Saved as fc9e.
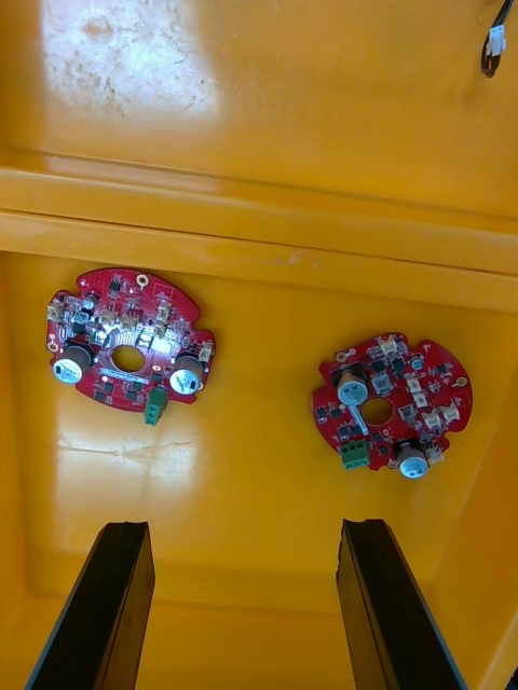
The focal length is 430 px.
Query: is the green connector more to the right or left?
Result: right
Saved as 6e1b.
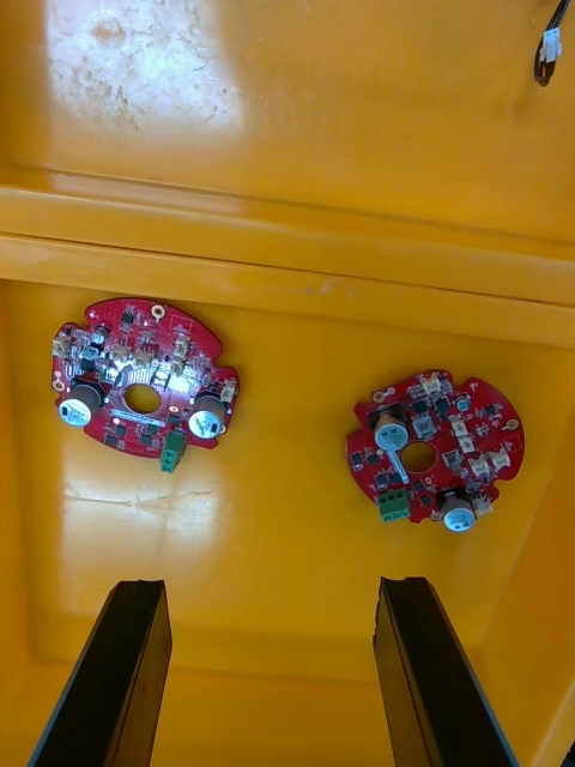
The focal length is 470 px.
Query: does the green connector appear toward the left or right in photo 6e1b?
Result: right
